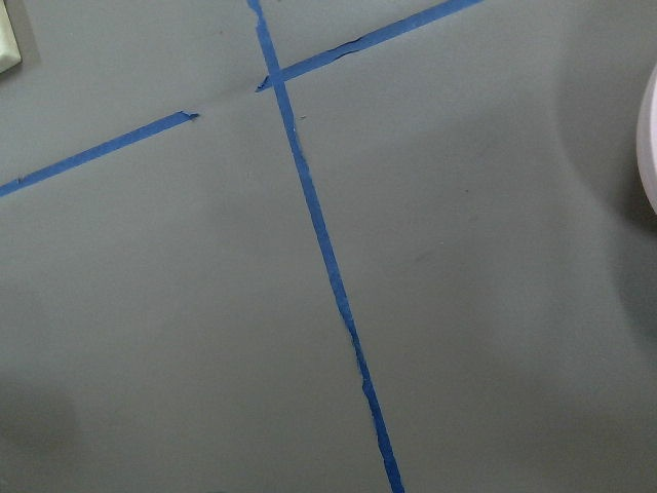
What's the z-distance of the point at x=73, y=467 from the camera? -> 437mm
Which would the camera see as farther away: the point at x=242, y=445 or the point at x=627, y=54? -> the point at x=242, y=445
For this photo, is the point at x=617, y=34 or the point at x=207, y=58 closer to the camera? -> the point at x=617, y=34
Work out how far the point at x=181, y=135 is from the camera's viewpoint. -> 399mm
How far away from the viewer does the point at x=304, y=215 sit? -> 378mm
Roughly how far is the point at x=207, y=58 from the point at x=304, y=215 in the actual scene? -> 154mm
